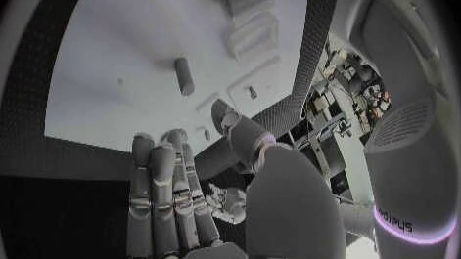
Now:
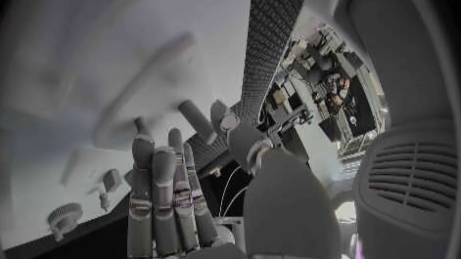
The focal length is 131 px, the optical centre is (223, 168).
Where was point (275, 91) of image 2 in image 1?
[316, 98]
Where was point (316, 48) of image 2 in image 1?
[356, 58]
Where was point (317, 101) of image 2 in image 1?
[358, 112]
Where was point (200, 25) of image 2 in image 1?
[282, 53]
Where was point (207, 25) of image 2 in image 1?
[284, 54]
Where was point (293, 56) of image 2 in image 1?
[334, 65]
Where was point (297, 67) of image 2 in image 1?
[338, 77]
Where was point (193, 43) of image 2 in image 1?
[279, 60]
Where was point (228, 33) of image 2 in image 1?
[291, 57]
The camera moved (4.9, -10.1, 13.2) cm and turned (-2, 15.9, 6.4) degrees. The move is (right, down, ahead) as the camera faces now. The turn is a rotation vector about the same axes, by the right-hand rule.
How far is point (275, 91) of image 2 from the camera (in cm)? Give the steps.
In image 1: (316, 98)
Lens distortion: too large to triangulate
Estimated depth: about 124.1 cm
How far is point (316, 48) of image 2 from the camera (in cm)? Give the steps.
In image 1: (356, 58)
Lens distortion: too large to triangulate
Estimated depth: about 157.4 cm
